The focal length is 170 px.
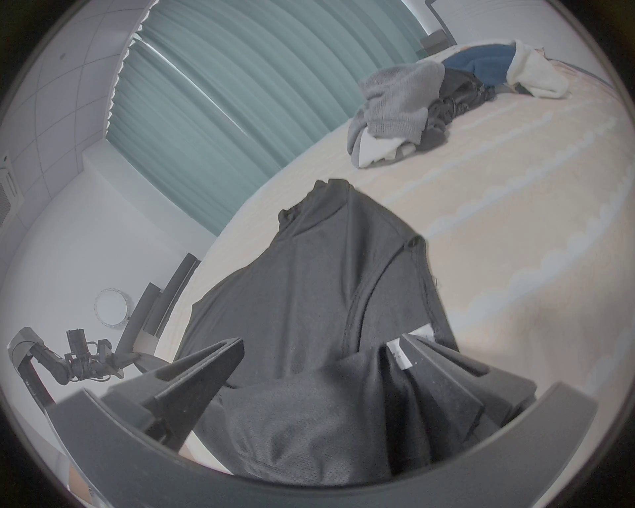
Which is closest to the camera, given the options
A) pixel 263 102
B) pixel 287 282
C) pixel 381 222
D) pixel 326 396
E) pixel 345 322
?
pixel 326 396

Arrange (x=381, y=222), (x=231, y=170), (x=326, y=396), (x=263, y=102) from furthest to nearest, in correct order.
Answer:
(x=231, y=170), (x=263, y=102), (x=381, y=222), (x=326, y=396)

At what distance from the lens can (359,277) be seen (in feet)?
0.48

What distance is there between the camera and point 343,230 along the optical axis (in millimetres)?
202

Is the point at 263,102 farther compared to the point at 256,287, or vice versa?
the point at 263,102

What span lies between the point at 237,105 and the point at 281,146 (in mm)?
552

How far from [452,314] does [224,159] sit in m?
2.05

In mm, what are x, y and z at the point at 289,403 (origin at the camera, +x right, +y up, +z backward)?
(-21, -117, -107)

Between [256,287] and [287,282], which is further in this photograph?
[256,287]

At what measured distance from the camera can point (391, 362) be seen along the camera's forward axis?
0.09 m

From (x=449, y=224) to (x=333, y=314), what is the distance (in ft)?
0.41

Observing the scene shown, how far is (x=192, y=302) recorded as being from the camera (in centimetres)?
56.0

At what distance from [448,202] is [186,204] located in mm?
2808

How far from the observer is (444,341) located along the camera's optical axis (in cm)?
7.8

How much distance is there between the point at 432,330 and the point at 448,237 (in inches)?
2.91

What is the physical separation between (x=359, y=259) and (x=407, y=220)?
0.204 feet

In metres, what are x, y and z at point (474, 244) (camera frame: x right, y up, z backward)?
(0.115, 0.007, -0.098)

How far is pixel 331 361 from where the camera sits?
11.6 cm

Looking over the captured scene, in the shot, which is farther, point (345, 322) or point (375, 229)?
point (375, 229)

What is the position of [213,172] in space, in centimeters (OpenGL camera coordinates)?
(-116.8, 92.0, -164.4)

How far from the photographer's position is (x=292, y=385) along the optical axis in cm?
11.7

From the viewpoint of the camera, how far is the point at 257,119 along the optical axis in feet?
3.97

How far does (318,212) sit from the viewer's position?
0.26 metres
